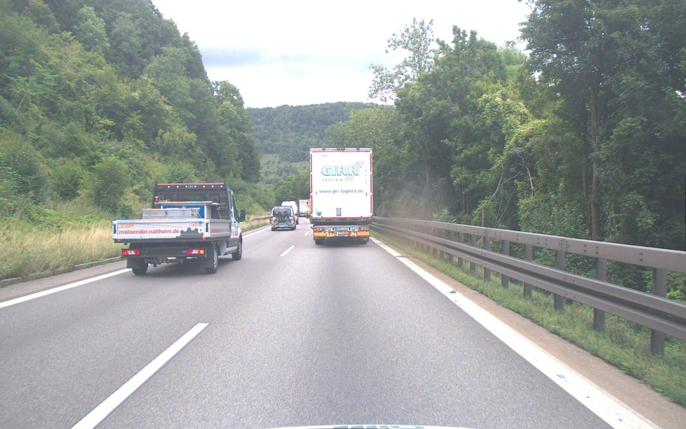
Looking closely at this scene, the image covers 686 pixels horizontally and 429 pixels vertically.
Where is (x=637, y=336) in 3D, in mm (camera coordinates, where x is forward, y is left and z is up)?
(6885, -3453, -1428)

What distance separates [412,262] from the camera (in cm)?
1693

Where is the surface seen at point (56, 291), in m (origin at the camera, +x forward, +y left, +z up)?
(11.39, 5.77, -1.51)

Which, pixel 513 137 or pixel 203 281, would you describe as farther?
pixel 513 137

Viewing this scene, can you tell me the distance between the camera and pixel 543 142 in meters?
26.8

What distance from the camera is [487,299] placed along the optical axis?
10203mm

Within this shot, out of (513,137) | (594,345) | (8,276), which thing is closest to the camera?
(594,345)

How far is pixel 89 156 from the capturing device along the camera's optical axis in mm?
70114

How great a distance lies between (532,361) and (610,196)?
12.1 metres

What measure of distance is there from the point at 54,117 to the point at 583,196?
248 feet

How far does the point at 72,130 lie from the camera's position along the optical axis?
6605cm

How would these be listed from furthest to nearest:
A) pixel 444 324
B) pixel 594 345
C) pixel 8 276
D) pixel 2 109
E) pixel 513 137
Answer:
pixel 2 109
pixel 513 137
pixel 8 276
pixel 444 324
pixel 594 345

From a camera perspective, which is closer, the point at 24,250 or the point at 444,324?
the point at 444,324

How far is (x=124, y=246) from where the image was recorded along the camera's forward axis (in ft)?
39.8

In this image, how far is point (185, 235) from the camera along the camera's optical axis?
12.1m

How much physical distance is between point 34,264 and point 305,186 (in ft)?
36.8

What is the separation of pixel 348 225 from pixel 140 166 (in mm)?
59567

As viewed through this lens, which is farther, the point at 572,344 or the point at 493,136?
the point at 493,136

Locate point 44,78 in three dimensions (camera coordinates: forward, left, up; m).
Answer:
(77.78, 41.06, 17.00)

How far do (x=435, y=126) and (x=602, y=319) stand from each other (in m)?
30.7

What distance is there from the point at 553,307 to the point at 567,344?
7.22 feet

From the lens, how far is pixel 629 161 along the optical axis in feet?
53.2

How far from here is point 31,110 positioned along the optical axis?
69.1 meters
